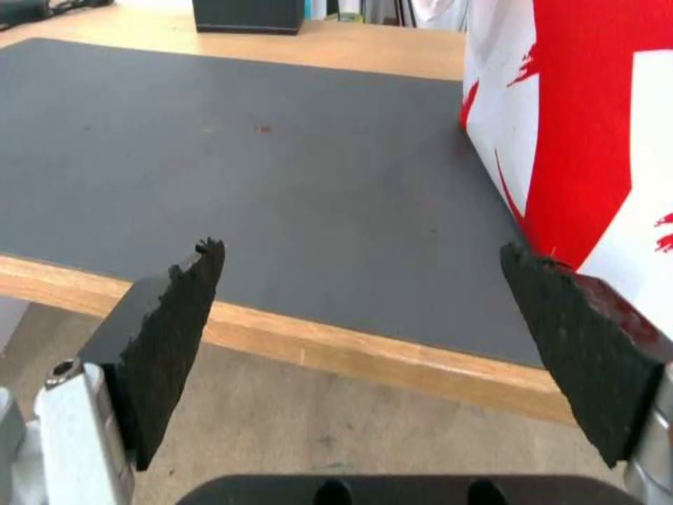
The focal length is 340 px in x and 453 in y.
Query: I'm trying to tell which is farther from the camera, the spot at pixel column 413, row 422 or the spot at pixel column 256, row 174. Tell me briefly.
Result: Farther: the spot at pixel column 413, row 422
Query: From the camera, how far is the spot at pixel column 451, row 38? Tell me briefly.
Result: About 67.3 centimeters.
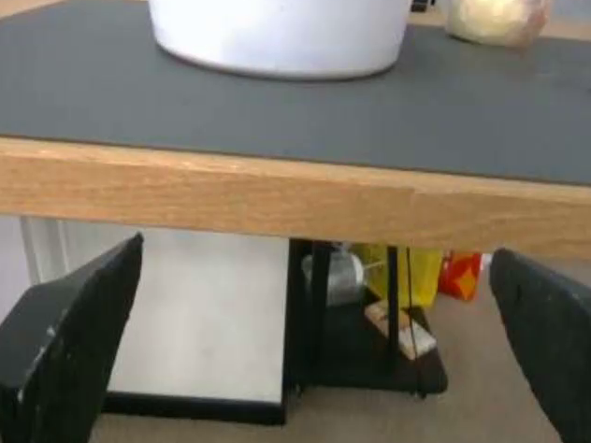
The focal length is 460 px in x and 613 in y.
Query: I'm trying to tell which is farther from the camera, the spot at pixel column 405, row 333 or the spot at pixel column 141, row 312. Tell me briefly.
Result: Farther: the spot at pixel column 405, row 333
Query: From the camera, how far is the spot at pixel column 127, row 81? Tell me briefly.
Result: About 27.9 centimeters.
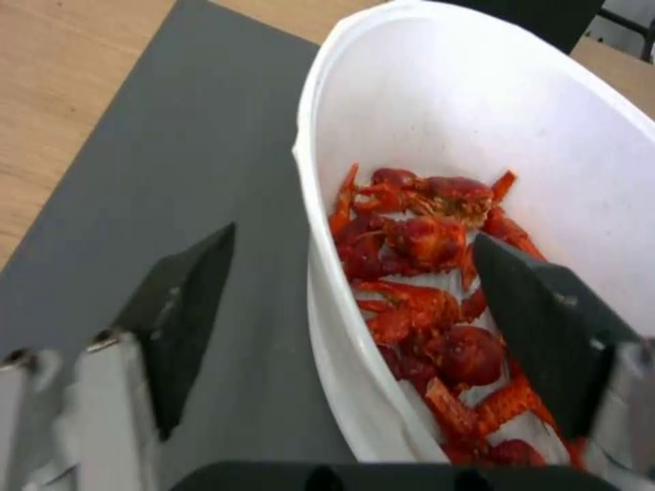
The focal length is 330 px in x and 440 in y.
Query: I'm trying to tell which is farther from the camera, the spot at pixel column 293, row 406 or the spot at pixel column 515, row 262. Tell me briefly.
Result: Farther: the spot at pixel column 293, row 406
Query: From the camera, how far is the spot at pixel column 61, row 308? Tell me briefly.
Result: About 16.7 centimeters.
